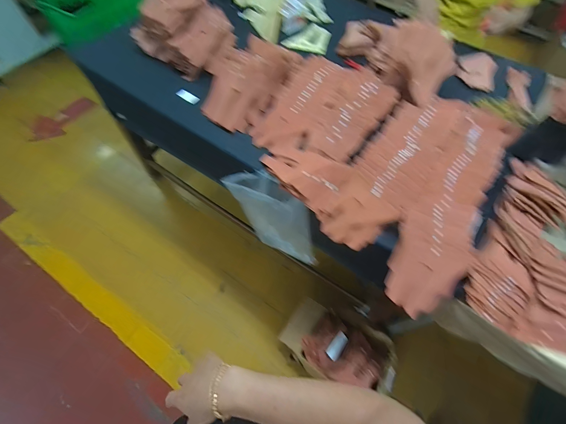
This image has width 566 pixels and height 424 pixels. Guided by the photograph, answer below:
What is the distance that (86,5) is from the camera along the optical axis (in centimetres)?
194.3

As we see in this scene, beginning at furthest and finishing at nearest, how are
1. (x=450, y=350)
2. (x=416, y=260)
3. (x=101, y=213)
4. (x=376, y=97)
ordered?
1. (x=101, y=213)
2. (x=450, y=350)
3. (x=376, y=97)
4. (x=416, y=260)

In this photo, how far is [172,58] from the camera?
0.978 metres

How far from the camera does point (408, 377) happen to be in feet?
4.107

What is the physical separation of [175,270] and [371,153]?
1186 millimetres

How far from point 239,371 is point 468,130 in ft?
2.835

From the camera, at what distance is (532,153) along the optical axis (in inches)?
33.49

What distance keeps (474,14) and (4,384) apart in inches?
100.44

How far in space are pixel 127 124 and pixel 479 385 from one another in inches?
67.77

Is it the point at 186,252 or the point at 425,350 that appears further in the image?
the point at 186,252

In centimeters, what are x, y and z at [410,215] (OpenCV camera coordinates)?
(31.5, 0.9, 69.2)

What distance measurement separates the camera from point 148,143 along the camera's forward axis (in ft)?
4.826

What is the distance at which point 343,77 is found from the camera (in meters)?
0.921

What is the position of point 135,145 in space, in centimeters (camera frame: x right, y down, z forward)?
(-78.0, -35.0, 148.0)

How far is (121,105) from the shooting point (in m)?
1.110

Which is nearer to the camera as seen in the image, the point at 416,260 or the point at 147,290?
the point at 416,260

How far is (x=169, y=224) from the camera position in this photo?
5.228 ft

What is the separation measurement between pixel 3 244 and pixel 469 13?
237.6 centimetres

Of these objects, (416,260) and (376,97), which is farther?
(376,97)

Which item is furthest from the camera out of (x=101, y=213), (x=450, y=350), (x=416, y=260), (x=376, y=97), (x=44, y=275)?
(x=101, y=213)

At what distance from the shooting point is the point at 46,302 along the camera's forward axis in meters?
1.359

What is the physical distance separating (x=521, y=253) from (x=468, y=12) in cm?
104.4

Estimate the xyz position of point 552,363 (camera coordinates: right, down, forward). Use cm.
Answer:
(60.3, 33.9, 62.6)
